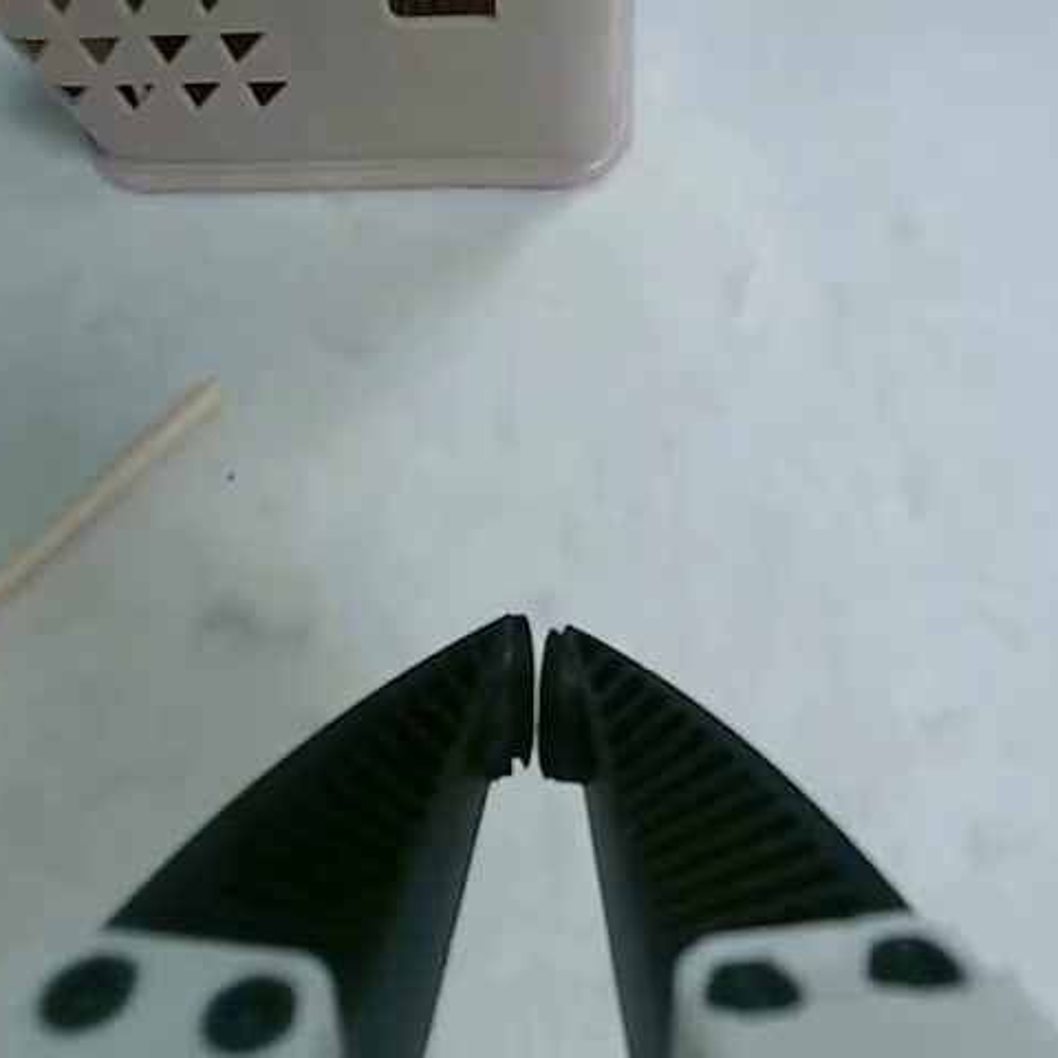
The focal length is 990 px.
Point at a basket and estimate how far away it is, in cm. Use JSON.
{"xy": [353, 100], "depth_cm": 23.0}
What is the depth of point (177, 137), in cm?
24.4
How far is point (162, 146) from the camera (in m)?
0.248
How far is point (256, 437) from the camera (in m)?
0.245
